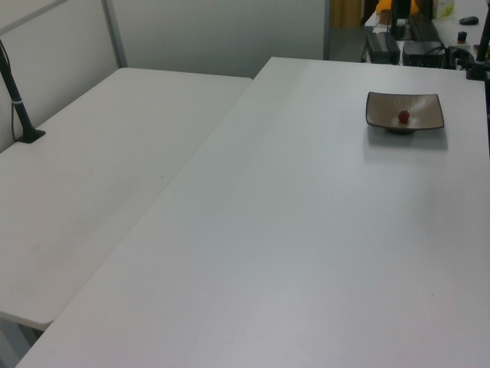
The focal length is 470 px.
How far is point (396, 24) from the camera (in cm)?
98.5
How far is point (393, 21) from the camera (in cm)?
106.8
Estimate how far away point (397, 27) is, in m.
0.980
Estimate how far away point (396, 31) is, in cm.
98.5
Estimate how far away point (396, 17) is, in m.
0.973
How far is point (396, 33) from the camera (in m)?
0.985
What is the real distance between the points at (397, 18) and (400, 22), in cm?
0.9
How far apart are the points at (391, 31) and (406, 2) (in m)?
0.131
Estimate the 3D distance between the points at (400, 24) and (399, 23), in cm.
0.5
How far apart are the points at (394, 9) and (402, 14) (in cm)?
3.7
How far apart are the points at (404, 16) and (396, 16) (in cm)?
1.7
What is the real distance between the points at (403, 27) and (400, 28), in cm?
0.5
